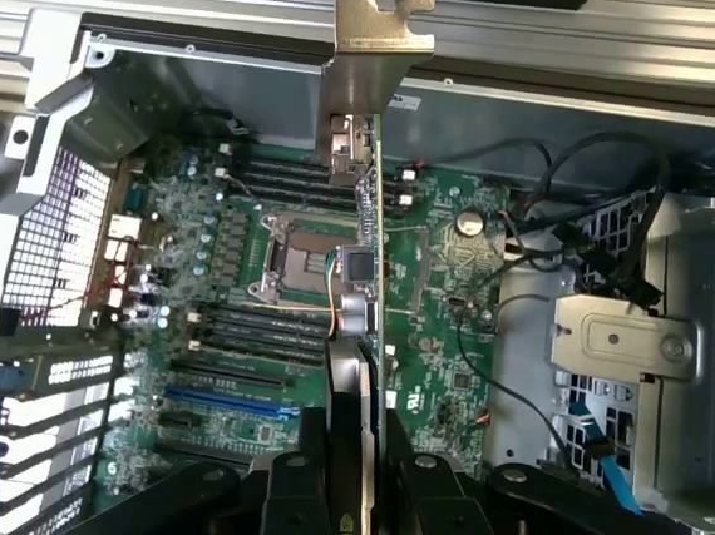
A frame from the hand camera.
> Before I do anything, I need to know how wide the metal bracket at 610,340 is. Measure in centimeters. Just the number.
4.6
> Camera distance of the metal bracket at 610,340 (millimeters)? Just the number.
294
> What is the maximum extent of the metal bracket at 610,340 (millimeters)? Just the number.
81
